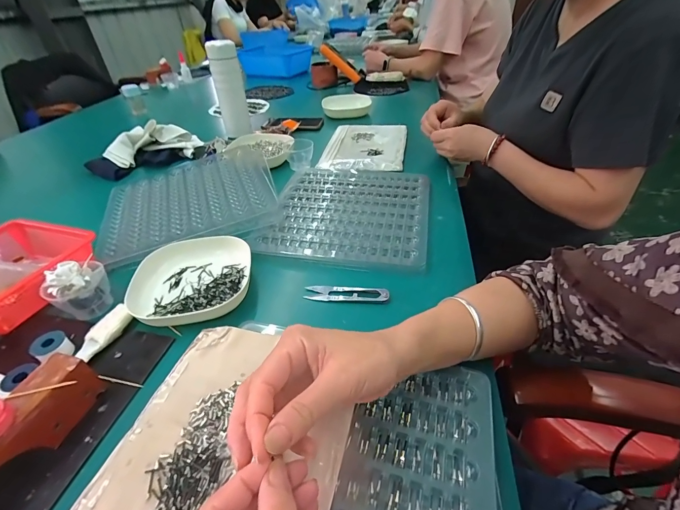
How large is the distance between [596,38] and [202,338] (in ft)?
2.121

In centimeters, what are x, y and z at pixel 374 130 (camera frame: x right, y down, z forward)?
(8.7, -31.4, 84.1)

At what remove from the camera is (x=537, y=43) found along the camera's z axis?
0.573 meters

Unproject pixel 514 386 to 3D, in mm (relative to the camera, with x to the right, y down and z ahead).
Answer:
(196, 147, 371)

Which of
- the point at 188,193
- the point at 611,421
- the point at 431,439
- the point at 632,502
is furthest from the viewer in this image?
the point at 188,193

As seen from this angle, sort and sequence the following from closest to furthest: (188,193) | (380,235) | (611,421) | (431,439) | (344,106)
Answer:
(431,439)
(611,421)
(380,235)
(188,193)
(344,106)

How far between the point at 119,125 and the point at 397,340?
5.608ft

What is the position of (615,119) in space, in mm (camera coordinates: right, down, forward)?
(377, -186, 455)

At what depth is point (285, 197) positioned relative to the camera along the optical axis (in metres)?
0.591

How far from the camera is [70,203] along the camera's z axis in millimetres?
1130

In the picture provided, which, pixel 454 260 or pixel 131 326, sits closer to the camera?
pixel 131 326

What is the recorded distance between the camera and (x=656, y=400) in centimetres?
34.7

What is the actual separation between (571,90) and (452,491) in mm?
553

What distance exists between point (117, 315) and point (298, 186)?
1.167 ft

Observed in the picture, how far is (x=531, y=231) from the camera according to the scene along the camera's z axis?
0.655m

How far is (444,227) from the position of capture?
1.678 feet

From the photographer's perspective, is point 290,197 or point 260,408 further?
point 290,197

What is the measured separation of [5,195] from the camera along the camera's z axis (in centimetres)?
92.8

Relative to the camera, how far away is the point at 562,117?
0.512 meters

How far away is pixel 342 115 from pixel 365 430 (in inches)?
34.38

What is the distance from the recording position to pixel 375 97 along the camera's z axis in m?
1.140

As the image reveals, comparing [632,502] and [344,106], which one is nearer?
[632,502]

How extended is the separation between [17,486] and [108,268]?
10.42 inches
